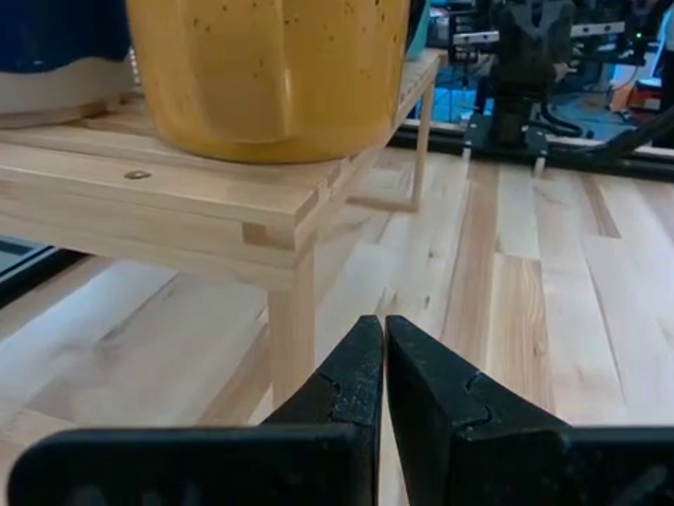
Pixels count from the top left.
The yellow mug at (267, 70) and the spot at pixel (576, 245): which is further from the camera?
The spot at pixel (576, 245), I'd say.

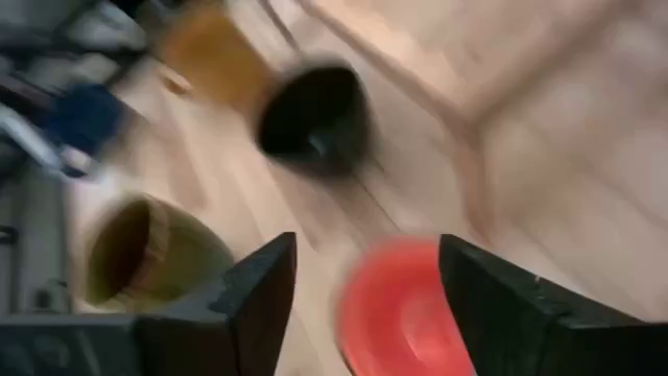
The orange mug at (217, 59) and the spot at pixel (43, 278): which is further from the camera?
The spot at pixel (43, 278), I'd say.

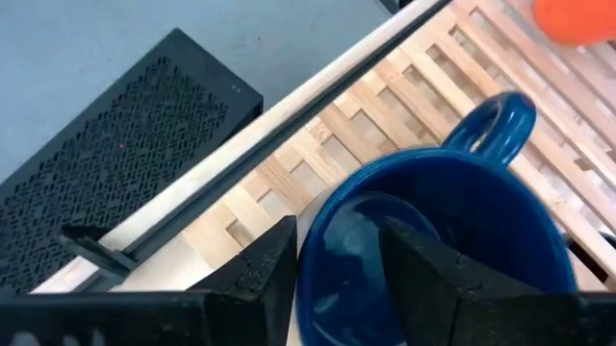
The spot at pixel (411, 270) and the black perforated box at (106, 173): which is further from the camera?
The black perforated box at (106, 173), I'd say.

